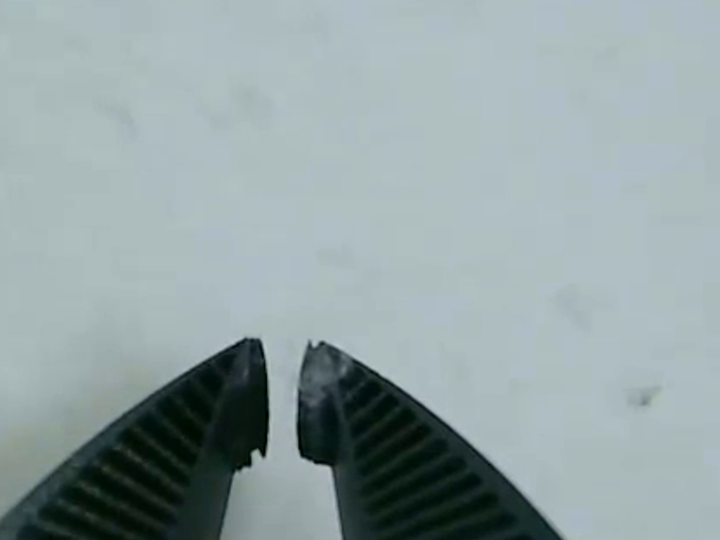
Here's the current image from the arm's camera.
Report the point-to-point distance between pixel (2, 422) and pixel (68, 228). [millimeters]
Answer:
35 mm
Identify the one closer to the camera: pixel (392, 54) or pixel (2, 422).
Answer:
pixel (2, 422)
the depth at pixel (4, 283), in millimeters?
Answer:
132 mm
